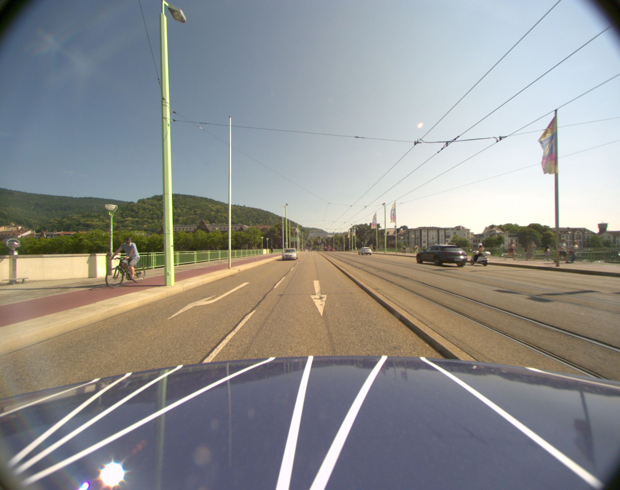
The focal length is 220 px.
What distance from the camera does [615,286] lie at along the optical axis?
844 centimetres

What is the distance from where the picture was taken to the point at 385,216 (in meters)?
46.2

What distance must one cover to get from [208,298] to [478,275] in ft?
43.2

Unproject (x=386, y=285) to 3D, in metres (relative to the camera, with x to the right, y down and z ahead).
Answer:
(2.93, 1.47, 8.52)

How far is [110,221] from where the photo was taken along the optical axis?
35.2 ft

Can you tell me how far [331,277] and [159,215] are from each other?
7.94 metres

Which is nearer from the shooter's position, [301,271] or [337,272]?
[337,272]

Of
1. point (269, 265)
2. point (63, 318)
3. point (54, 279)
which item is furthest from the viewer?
point (269, 265)

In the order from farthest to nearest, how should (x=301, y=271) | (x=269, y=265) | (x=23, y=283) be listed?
(x=269, y=265)
(x=301, y=271)
(x=23, y=283)

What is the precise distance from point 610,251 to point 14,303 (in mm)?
29698

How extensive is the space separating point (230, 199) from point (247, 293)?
8.25 meters

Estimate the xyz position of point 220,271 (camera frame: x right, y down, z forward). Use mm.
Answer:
(-5684, 1510, 13641)

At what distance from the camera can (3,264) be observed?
8.21m

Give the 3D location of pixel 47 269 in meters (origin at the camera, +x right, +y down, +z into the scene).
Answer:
(-10.82, 0.91, 8.94)

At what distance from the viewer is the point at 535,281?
31.7 feet

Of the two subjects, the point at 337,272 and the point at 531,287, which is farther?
the point at 337,272

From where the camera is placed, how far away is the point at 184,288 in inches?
329

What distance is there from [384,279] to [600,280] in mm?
9997

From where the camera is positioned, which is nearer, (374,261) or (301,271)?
(301,271)

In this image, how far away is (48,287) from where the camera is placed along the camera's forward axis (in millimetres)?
8294

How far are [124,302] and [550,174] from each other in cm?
2221

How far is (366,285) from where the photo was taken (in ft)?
27.7

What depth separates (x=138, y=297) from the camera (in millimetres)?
6895
